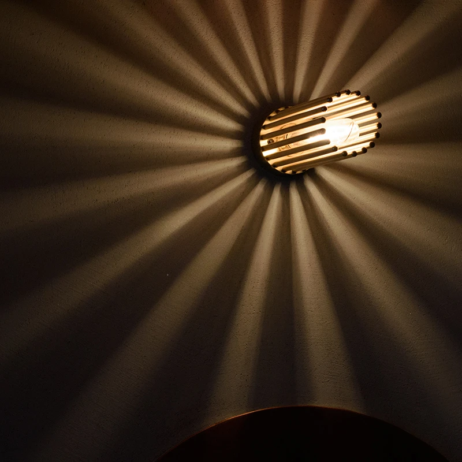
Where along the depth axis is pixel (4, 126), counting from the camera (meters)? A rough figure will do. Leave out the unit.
0.94
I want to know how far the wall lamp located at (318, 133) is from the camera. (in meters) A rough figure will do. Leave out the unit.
0.93
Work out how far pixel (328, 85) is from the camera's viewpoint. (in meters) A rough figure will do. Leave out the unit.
1.06
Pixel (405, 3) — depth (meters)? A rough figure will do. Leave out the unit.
1.07
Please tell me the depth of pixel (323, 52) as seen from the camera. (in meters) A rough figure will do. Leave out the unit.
1.07
